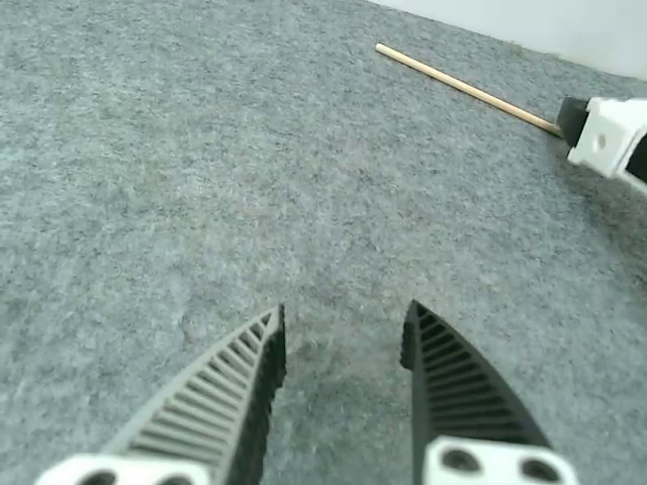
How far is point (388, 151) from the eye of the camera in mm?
294

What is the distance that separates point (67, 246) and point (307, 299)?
4.28 inches

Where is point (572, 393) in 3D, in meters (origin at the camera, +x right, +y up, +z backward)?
(0.122, -0.073, -0.223)

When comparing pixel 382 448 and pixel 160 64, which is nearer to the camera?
pixel 382 448

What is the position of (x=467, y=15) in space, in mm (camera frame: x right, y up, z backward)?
(131, 204, -411)

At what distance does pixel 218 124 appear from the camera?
0.269m

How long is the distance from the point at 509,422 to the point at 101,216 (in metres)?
0.192

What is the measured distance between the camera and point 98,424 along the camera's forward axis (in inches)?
6.55

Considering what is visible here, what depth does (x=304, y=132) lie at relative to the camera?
283 millimetres

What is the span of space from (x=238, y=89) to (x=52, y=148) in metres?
0.114

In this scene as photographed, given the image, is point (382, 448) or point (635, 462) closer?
point (382, 448)

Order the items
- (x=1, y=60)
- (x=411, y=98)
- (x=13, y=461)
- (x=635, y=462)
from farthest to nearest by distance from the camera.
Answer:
1. (x=411, y=98)
2. (x=1, y=60)
3. (x=635, y=462)
4. (x=13, y=461)

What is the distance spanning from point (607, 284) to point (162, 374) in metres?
0.251

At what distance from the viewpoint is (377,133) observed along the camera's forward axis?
30.1 cm

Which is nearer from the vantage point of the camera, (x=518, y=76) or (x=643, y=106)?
(x=643, y=106)

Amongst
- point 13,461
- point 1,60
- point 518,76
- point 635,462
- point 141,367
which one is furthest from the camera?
point 518,76

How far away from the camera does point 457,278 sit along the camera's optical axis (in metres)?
0.246

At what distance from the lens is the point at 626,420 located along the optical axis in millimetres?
222

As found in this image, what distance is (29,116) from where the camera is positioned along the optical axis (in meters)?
0.237

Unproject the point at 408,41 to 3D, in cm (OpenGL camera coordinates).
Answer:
(7.2, 16.7, -37.9)

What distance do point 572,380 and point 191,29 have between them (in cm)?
31.5

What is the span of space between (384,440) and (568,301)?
140 mm

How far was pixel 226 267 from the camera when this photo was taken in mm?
214
